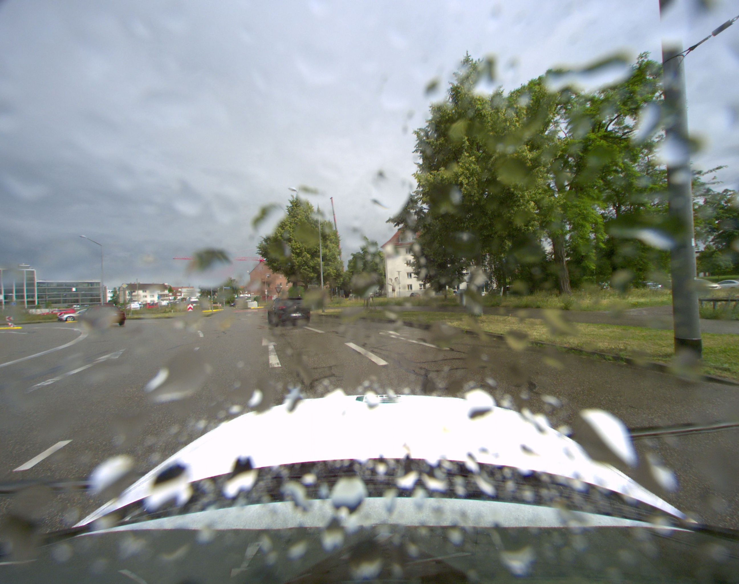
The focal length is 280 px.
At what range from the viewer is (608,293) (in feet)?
58.7

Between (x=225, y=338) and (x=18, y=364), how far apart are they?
16.4 feet

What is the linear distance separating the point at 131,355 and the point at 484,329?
11.0m

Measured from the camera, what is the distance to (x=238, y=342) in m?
9.60

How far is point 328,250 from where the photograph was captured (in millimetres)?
27263

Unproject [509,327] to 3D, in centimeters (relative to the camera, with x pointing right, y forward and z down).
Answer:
(473, 969, 129)

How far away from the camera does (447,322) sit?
39.1ft

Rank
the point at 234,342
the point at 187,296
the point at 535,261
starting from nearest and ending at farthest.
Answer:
the point at 234,342 → the point at 535,261 → the point at 187,296

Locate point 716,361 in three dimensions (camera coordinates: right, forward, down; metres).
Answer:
(6.02, 4.87, 1.24)

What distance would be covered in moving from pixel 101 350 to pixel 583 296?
2420cm

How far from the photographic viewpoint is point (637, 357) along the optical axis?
17.4ft

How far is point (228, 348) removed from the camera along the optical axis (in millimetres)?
8622

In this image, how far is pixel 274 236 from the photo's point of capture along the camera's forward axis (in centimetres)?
2500

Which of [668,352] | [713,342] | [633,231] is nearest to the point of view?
[668,352]

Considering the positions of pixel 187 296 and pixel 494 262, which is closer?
pixel 494 262

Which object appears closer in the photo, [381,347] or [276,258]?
[381,347]

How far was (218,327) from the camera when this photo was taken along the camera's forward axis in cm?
3148

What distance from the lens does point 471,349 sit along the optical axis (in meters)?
6.95

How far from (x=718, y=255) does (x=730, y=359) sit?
176ft

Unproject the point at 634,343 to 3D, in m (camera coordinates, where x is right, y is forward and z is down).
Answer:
(6.04, 6.44, 1.22)

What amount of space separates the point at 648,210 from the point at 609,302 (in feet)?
28.6

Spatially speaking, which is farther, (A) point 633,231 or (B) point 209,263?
(B) point 209,263

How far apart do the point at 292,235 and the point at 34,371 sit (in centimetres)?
2067
